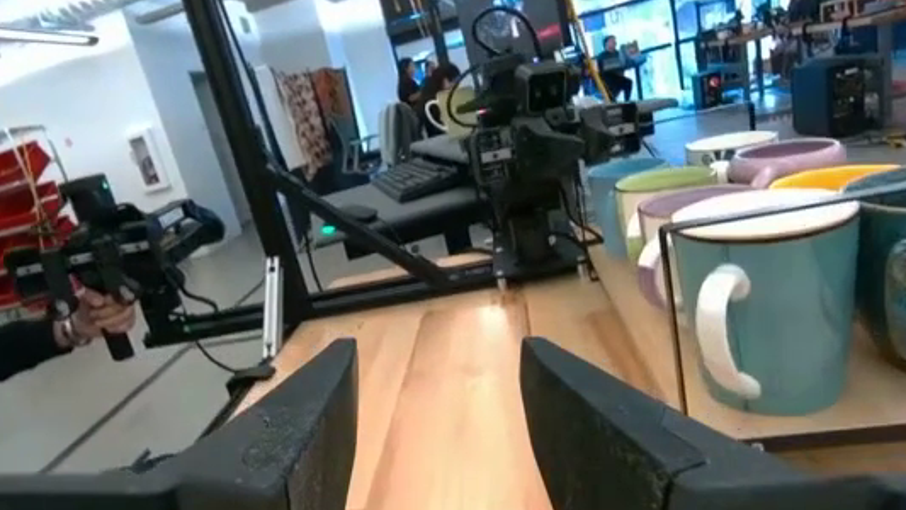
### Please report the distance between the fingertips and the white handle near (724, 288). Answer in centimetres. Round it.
25 centimeters

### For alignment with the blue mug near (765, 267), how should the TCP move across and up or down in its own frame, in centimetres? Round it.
19 centimeters right, then 5 centimeters down

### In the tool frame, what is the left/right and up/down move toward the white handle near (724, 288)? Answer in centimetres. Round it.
17 centimeters right, then 6 centimeters down

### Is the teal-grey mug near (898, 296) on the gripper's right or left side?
Right

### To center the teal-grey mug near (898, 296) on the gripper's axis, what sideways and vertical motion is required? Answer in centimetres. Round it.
25 centimeters right, then 6 centimeters down

